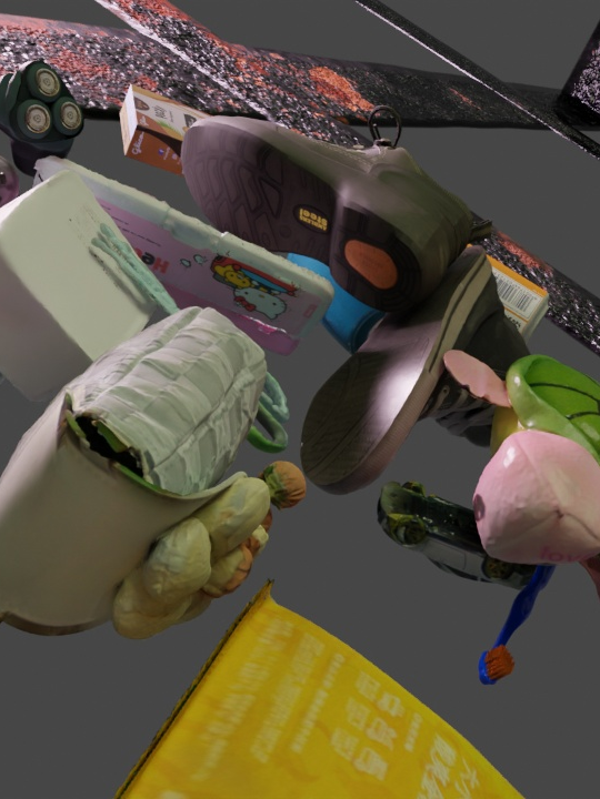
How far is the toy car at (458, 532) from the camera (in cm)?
61.9
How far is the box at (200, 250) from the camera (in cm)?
70.0
